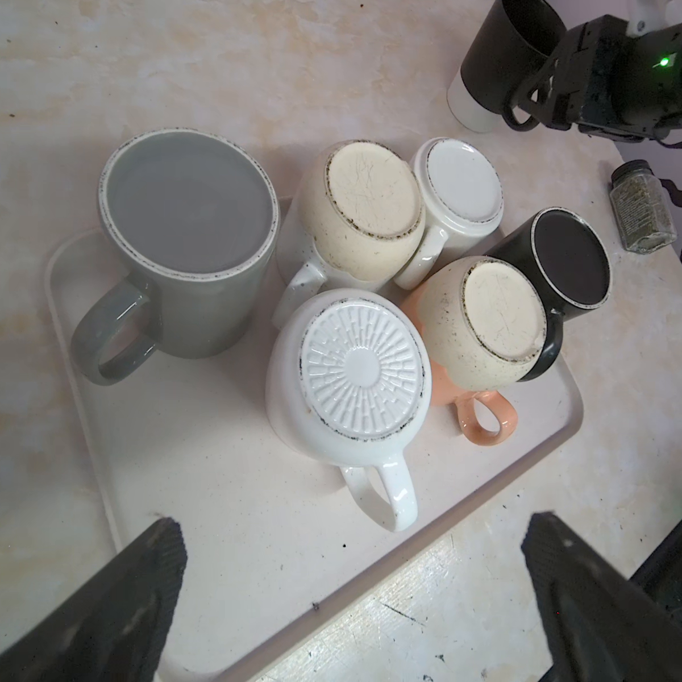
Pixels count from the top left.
**Getting the white mug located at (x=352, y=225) to the peach handle means moving it which way on screen, right or left?**
right

**Pretend the robot grabs the peach handle and brings it to the tray located at (x=287, y=552). Does the gripper carry it left or right in the frame?**
left

**For reaching the tray located at (x=287, y=552), does the peach handle go up or down in the picture?**
down

**Down or up in the image: which way moves the gripper toward the white mug?**
up

